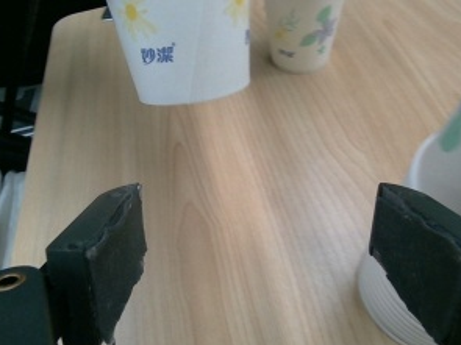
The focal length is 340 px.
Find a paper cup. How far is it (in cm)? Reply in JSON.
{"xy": [183, 36], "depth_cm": 12.6}
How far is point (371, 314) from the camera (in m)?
0.18
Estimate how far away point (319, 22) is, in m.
0.26
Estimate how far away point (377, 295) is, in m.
0.17
